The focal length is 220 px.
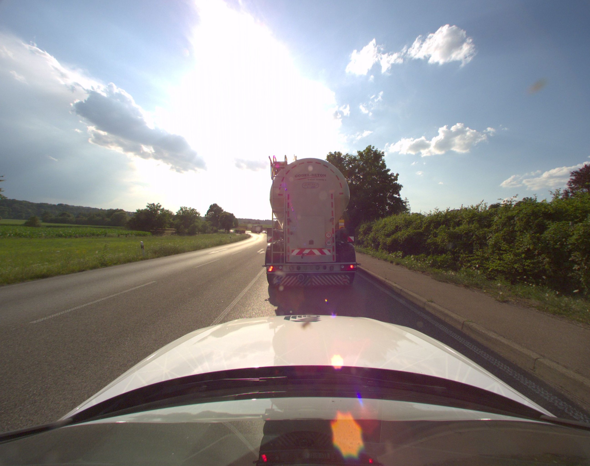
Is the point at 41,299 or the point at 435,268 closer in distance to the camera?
the point at 41,299

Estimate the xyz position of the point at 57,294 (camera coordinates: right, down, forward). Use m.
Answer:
(-6.01, 1.55, 5.49)

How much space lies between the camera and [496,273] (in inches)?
236

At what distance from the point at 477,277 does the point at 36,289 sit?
12.0 metres

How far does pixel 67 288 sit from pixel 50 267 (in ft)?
10.7

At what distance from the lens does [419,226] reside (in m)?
10.4

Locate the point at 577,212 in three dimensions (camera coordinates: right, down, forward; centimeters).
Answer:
(637, -43, 505)

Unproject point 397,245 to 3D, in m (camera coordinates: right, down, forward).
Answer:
(5.00, 0.71, 11.20)

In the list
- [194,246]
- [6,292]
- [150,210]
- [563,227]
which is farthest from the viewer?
[150,210]

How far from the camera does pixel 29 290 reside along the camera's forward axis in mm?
5990

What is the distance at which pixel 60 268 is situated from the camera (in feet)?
27.5

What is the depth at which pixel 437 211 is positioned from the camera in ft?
34.6

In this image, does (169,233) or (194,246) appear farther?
(169,233)

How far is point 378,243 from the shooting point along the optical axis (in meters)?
15.0

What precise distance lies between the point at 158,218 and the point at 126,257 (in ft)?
226

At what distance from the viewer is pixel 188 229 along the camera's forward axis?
75312mm

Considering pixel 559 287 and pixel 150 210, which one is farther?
pixel 150 210

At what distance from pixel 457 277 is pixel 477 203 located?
3945 millimetres

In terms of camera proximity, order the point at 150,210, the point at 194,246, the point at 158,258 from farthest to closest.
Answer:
the point at 150,210 → the point at 194,246 → the point at 158,258

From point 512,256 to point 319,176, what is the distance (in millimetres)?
5219

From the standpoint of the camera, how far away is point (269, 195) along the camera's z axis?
21.7 feet

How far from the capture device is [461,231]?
7.46 m

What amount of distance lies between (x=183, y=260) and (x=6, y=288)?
641cm
